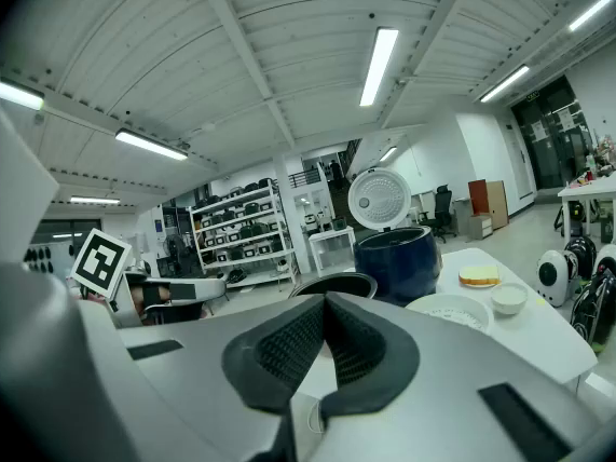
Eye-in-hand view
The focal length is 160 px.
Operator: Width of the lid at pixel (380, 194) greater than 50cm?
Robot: no
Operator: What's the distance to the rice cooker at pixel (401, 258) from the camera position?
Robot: 41.2cm
